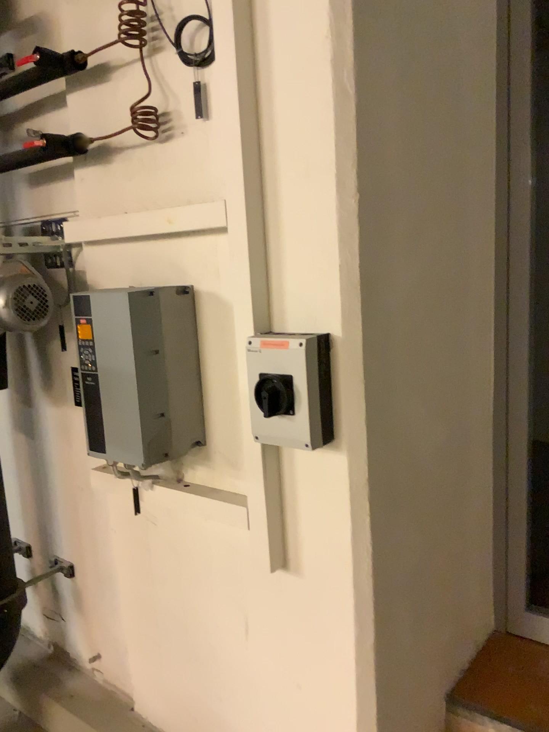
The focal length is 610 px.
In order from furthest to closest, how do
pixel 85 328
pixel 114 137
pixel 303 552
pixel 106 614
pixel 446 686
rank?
pixel 106 614 → pixel 85 328 → pixel 446 686 → pixel 114 137 → pixel 303 552

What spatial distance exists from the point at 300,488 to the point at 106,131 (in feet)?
3.48

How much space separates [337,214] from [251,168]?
0.70 ft

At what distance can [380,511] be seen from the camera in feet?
4.48

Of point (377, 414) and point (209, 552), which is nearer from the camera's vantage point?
point (377, 414)

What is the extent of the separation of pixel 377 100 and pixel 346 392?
2.01ft

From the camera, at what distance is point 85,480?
2039mm

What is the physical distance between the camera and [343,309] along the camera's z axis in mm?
1246

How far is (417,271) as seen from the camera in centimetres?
145

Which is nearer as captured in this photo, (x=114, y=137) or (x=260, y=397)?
(x=260, y=397)

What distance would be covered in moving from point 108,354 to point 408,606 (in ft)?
3.16

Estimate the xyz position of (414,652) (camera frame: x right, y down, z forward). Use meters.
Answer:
(0.36, 0.75, 1.56)

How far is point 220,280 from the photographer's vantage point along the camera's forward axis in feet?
4.69

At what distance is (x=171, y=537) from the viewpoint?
170 cm

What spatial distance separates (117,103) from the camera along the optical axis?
157 cm

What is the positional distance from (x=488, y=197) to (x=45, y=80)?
125 cm

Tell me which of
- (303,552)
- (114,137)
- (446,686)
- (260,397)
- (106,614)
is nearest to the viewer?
(260,397)

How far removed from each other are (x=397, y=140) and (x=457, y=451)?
33.8 inches

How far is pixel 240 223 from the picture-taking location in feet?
4.26

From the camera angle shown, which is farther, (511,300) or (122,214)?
(511,300)

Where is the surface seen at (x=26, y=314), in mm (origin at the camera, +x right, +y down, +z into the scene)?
(-648, -114, 1587)

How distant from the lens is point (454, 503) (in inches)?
67.4

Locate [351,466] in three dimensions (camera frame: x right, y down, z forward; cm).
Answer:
(17, 23, 130)
